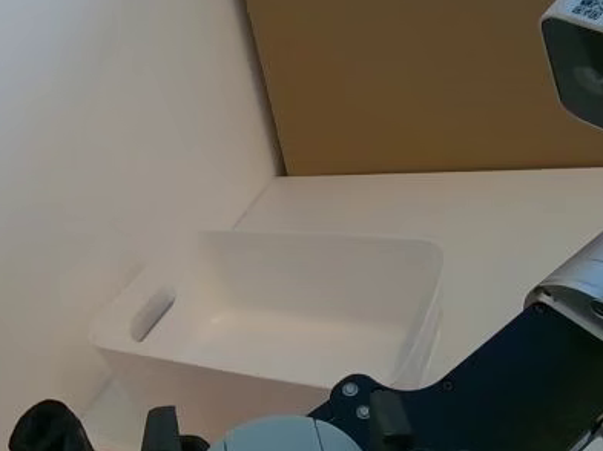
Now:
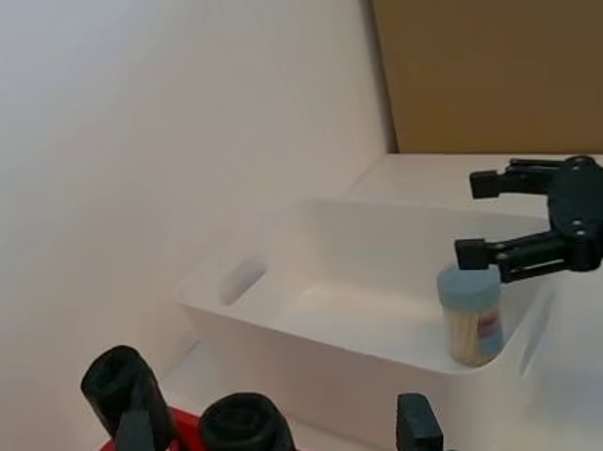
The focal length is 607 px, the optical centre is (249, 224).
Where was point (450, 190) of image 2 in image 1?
[337, 210]
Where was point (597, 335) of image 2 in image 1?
[475, 338]
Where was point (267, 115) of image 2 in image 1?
[163, 150]
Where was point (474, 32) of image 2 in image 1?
[349, 64]
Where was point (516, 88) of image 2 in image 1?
[388, 113]
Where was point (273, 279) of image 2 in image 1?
[181, 311]
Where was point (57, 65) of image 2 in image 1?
out of view
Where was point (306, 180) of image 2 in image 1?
[202, 209]
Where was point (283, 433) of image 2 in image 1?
out of view
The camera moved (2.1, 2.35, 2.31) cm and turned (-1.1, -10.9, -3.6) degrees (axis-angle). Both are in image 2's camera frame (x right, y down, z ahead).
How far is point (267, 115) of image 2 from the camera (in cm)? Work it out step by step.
Match in image 1: (163, 150)
Lens distortion: small
Without the rotation = (163, 150) rotated by (1.1, 10.9, 3.6) degrees = (284, 137)
Disparity in y = 137 − 115 = 22 px
Pixels from centre = 137 − 224 = -87 px
Depth = (focal length × move down − pixels from centre × move ahead) / disparity = (607 × 2.35 − (-87) × 2.31) / 22 = (1426.45 − (-200.97)) / 22 = 1627.42 / 22 = 74.0 cm
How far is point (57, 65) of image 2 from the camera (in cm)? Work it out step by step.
Match in image 1: out of view, so can't triangulate
Estimated depth ≈ 51.2 cm
